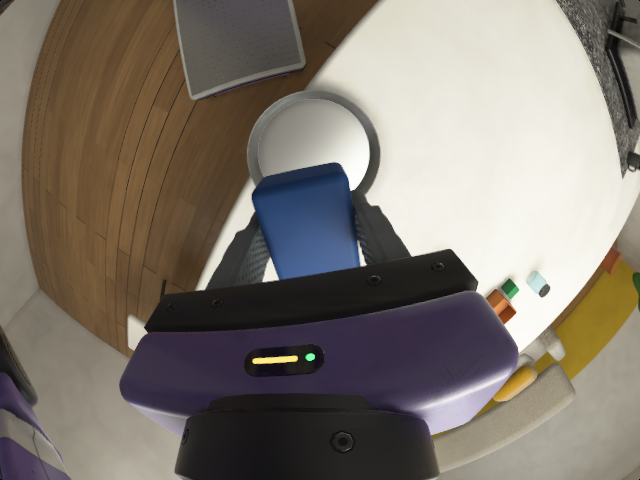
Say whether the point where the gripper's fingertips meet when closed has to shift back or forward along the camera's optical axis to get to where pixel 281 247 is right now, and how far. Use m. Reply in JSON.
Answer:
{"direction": "back", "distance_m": 0.032}

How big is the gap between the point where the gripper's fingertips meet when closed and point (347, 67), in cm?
34.0

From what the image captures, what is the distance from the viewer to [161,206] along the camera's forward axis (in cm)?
123.3

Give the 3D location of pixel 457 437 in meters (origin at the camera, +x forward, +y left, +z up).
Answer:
(1.877, -1.668, -2.396)

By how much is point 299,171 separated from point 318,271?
0.224ft

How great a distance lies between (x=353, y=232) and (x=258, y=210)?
0.060 m

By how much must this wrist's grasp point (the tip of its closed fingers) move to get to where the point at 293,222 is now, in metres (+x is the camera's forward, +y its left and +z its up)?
(-0.040, 0.008, -0.011)

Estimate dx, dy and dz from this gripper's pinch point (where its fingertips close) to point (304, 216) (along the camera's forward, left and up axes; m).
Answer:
(-0.042, 0.002, -0.007)

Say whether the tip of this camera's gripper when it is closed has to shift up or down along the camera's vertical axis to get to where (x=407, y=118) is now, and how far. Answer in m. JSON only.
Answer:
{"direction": "up", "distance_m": 0.212}

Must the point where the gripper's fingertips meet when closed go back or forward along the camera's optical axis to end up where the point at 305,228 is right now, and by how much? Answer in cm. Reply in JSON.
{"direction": "back", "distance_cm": 3.8}

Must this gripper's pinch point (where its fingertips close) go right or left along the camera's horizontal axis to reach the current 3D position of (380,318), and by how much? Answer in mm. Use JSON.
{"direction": "right", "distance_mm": 22}

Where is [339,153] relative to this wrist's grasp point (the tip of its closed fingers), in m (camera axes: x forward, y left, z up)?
(0.247, -0.044, 0.141)

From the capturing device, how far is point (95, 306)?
1.701m

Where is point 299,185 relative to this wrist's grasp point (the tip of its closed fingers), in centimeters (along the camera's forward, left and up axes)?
(-5.0, 0.4, 1.0)

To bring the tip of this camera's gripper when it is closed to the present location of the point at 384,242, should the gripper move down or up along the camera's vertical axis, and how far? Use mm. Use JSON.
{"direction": "down", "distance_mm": 22}

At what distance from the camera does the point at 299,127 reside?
1.330 ft

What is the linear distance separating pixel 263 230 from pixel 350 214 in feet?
0.179

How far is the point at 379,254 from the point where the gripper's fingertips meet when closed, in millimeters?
95

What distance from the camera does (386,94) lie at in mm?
379

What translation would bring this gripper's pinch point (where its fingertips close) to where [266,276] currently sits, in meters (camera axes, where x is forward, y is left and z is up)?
(0.389, 0.123, -0.110)
